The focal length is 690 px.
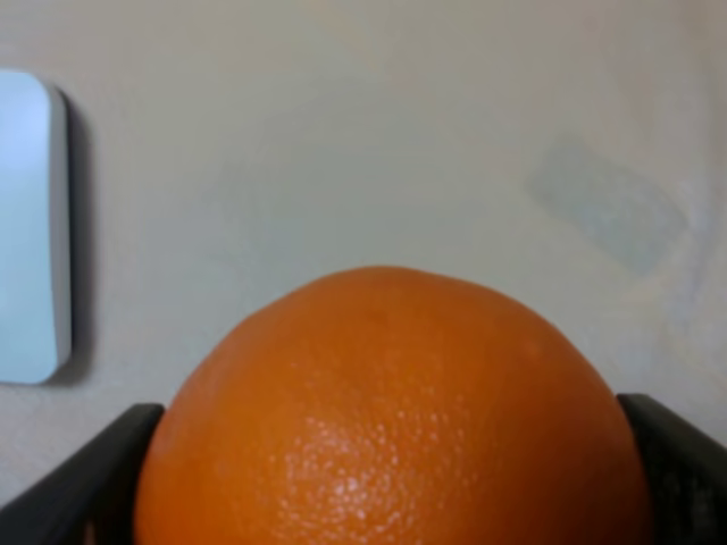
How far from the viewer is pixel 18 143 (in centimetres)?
29.4

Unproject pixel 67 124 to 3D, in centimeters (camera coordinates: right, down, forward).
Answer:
(-13.1, -6.5, 30.6)

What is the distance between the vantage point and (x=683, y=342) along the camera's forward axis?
305 millimetres

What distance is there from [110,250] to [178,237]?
0.103 feet

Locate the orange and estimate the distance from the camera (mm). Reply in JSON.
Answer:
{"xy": [386, 409], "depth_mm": 83}

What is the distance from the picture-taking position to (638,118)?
29.2 cm

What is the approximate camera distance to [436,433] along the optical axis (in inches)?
3.20

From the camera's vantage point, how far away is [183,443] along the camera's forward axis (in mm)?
92

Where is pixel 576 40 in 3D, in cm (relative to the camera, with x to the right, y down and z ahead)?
(8.7, -9.7, 28.9)

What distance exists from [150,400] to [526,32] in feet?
0.761

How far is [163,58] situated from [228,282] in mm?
100

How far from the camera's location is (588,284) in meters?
0.303

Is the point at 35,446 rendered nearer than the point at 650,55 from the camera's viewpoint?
No

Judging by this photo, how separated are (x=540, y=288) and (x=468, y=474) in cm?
23.5

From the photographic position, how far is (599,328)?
12.04 inches

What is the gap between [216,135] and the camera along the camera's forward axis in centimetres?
30.3
